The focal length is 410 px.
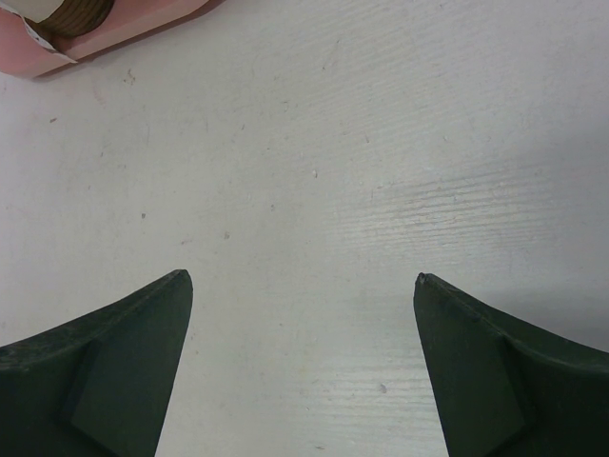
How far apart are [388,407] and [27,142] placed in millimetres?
465

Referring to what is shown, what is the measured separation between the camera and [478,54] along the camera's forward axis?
213mm

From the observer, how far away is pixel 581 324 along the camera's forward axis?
18.2 centimetres

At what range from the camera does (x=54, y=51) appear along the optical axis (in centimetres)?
36.3

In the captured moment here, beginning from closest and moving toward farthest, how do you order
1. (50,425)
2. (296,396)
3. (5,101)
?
(50,425) < (296,396) < (5,101)

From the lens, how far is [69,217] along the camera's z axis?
1.322 ft

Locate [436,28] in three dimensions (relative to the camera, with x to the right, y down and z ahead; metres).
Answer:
(0.073, -0.111, 0.226)

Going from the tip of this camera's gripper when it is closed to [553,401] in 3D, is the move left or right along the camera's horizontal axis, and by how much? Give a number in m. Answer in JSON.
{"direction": "right", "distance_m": 0.041}

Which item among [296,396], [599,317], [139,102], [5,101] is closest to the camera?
[599,317]

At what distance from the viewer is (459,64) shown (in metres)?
0.218

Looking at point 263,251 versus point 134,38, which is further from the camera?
point 134,38

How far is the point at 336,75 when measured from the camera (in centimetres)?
25.7

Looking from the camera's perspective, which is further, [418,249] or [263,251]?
[263,251]

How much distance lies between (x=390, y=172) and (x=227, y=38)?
0.170 m

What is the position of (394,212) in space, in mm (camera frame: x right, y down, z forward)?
(51, -9, 232)

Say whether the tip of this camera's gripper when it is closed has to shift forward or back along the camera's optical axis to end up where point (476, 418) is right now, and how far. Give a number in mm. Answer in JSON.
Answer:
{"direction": "back", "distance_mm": 56}

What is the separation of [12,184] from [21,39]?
15.7 centimetres

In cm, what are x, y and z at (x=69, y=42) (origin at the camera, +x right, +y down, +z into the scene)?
(-20.6, -16.4, 36.2)

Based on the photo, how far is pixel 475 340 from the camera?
94mm

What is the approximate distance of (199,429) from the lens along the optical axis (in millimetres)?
298

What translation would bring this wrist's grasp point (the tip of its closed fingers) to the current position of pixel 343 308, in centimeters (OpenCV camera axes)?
(2.4, 2.9, 9.5)

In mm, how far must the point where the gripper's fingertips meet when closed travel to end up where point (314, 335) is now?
115

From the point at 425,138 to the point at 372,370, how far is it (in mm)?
133

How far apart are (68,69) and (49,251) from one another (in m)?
0.188

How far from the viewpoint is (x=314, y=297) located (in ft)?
0.837

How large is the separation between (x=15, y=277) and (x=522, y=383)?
519mm
